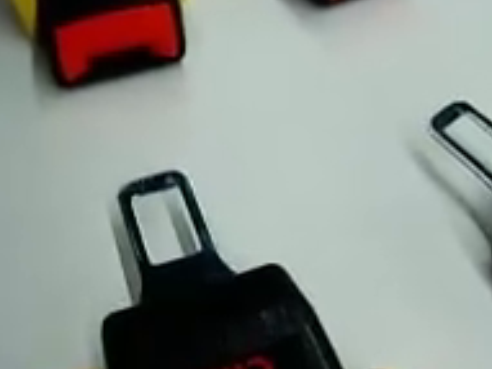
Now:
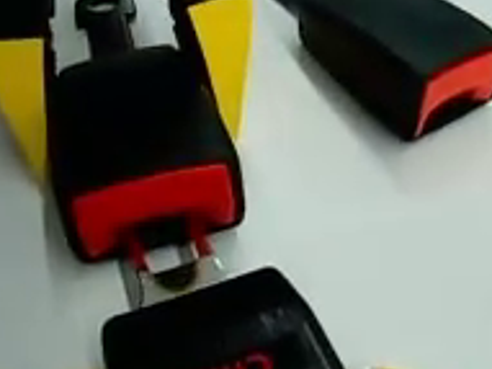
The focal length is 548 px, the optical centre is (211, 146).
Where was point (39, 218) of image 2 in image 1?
[29, 65]
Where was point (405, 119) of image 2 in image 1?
out of view
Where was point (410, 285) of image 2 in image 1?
[316, 101]
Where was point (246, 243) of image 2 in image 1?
[186, 72]
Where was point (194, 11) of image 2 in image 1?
out of view
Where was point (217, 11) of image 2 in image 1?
out of view
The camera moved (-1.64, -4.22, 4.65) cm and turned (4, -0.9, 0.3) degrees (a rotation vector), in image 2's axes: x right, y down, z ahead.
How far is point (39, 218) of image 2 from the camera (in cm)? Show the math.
In image 1: (29, 65)
Lens distortion: too large to triangulate
Depth by eye: about 17.0 cm
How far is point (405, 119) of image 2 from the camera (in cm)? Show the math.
In image 1: out of view, so can't triangulate
Depth by eye: about 17.6 cm
